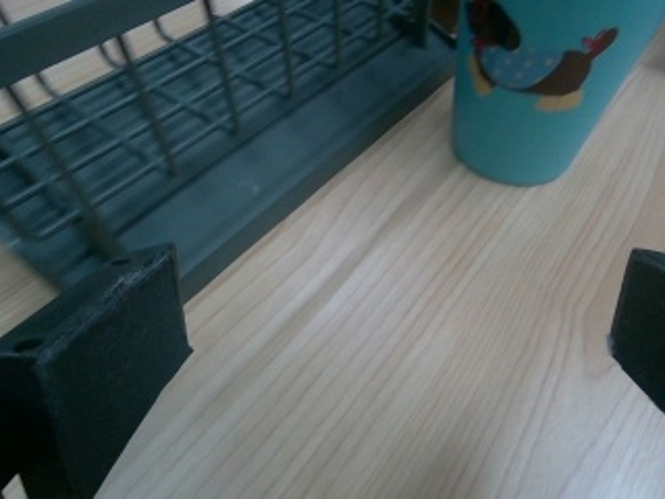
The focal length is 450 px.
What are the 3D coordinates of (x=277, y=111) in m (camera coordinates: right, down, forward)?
(-0.024, -0.062, 0.203)

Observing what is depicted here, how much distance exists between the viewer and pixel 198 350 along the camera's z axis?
6.34 inches

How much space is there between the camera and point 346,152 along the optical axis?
207 mm

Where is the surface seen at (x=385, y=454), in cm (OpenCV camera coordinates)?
(1.6, 6.3, 13.7)

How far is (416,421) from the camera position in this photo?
0.142m

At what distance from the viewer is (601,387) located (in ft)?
0.474

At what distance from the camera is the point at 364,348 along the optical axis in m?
0.158

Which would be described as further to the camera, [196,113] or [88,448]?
[196,113]

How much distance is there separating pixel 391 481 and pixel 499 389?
46 millimetres

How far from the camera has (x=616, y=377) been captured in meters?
0.146

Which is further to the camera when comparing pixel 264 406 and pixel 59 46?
pixel 264 406

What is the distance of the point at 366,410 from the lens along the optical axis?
0.145 m

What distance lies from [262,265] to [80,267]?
0.063m

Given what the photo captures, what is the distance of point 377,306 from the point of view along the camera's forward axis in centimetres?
16.8

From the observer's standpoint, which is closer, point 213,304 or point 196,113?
point 213,304

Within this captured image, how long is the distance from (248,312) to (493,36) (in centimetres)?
13.2

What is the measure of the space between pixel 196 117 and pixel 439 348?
13.7 centimetres

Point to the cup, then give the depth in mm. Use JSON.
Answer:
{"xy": [541, 86], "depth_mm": 157}
